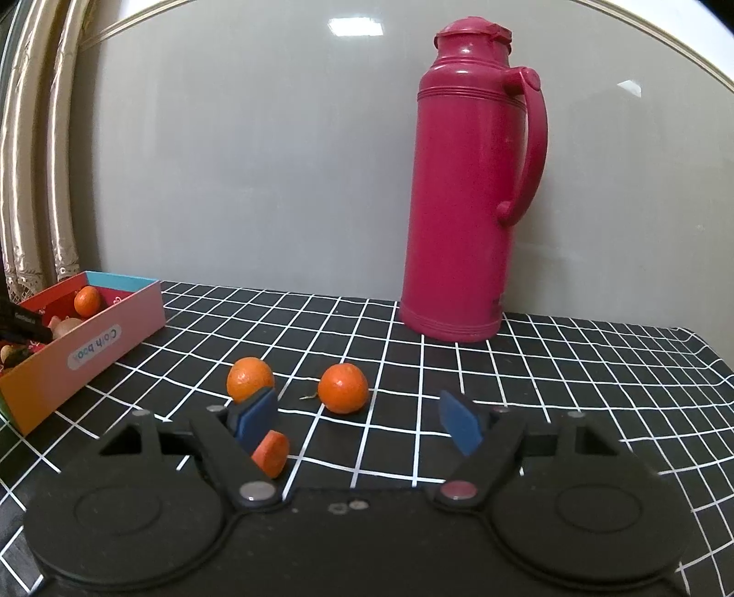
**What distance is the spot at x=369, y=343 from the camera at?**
14.5 inches

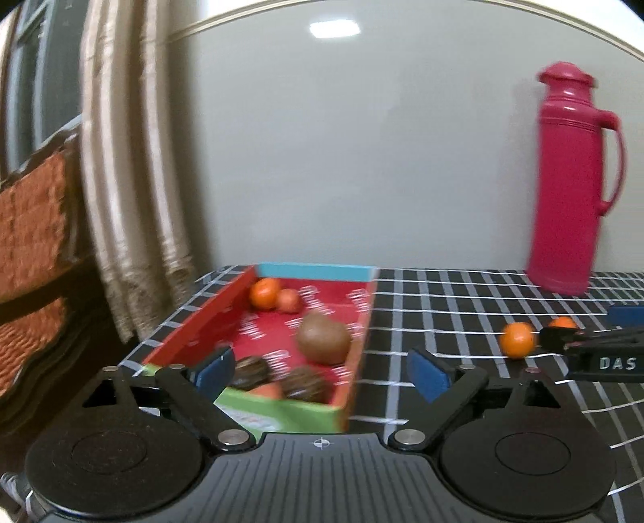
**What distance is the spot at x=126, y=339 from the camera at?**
22.0 inches

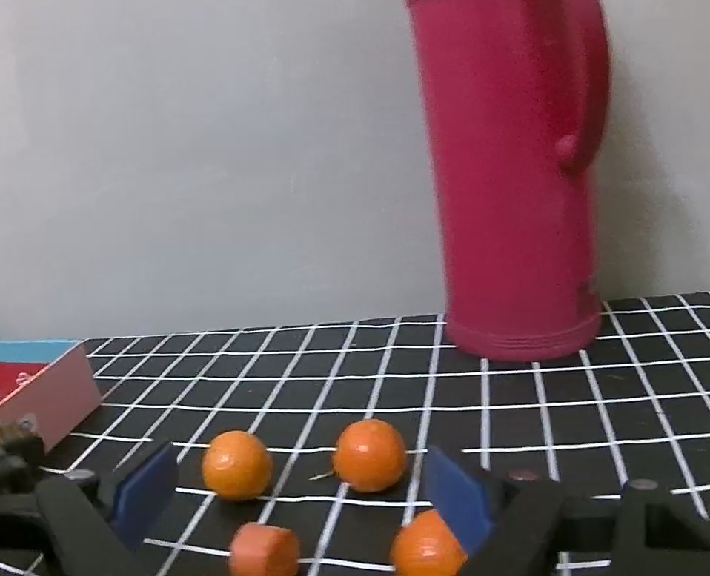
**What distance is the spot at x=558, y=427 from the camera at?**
12.4 inches

